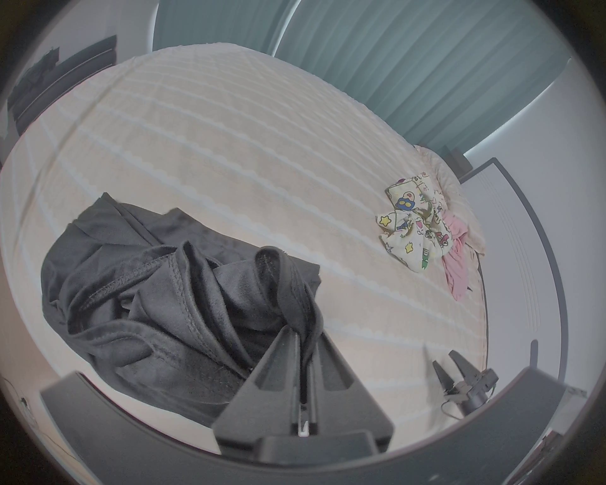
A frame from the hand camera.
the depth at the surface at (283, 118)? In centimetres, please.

34.2cm

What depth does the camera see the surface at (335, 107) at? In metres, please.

0.536m

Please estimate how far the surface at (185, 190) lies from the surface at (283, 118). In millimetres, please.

304mm

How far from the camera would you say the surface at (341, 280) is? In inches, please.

9.2in

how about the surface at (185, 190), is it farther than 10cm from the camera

yes

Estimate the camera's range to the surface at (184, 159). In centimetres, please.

19.8cm

